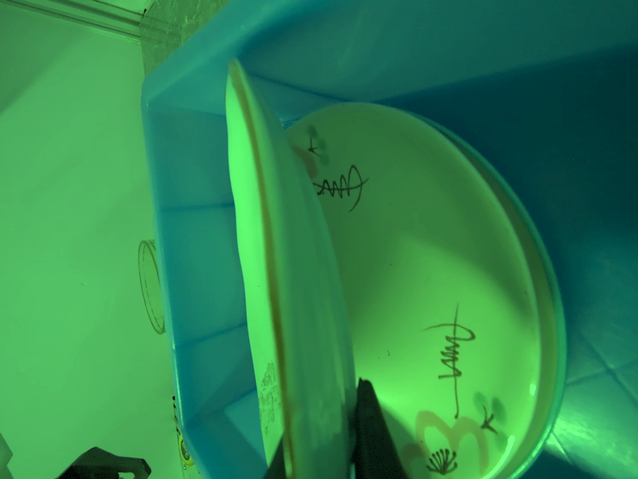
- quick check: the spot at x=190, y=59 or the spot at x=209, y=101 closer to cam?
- the spot at x=190, y=59
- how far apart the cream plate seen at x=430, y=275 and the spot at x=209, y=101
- 6.1 inches
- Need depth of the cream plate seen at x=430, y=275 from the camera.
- 4.9 inches
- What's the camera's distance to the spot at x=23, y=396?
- 20.7 inches
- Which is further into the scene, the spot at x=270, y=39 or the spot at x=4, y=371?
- the spot at x=4, y=371
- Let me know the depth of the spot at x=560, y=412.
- 4.7 inches
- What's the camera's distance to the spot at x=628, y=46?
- 3.4 inches
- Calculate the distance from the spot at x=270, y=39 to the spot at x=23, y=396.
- 28.5 inches
